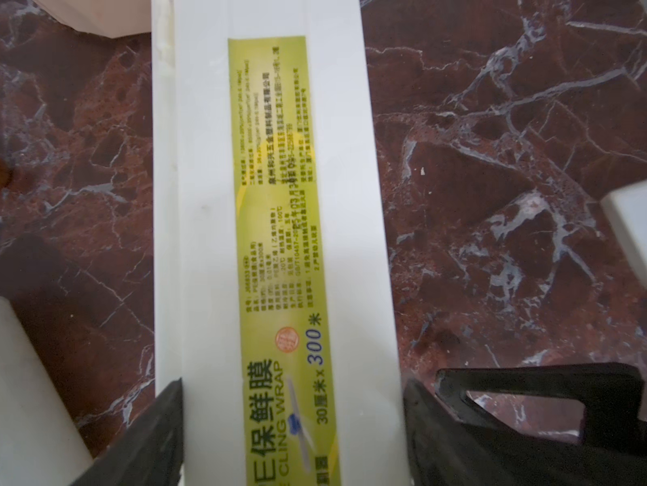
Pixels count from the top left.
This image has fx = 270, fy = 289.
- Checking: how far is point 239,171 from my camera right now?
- 0.096 m
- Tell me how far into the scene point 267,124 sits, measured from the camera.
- 0.099 m
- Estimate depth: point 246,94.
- 0.099 m
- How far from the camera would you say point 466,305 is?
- 0.205 m
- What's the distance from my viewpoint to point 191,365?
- 0.085 m
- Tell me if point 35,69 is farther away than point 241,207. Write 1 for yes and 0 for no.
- 1
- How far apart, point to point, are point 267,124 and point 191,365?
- 0.082 m
